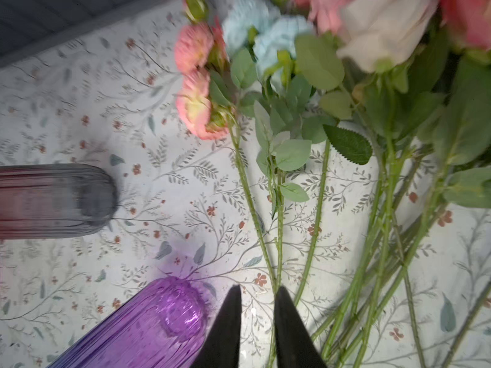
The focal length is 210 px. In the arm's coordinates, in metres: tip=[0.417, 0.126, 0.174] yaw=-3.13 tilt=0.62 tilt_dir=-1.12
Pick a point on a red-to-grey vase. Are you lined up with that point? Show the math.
Red-to-grey vase: pixel (43, 199)
Spot straight below the gripper: (296, 236)
Error right in the image: about -0.286 m
Error up in the image: about 0.042 m
Image right, in the arm's axes = (cos(yaw), sin(yaw)) = (cos(-3.13), sin(-3.13)) = (-1.000, -0.012)
Image up, in the arm's axes = (-sin(yaw), cos(yaw)) = (0.012, -1.000)
Move = error right * image right + error up * image up = -0.286 * (-1.000, -0.012) + 0.042 * (0.012, -1.000) = (0.287, -0.039) m
Target = tip + move = (0.417, 0.126) + (0.287, -0.039) = (0.704, 0.087) m
Distance to move = sqrt(0.287^2 + (-0.039)^2) = 0.290 m
Lined up (within 0.02 m)? 0.290 >= 0.02, so no
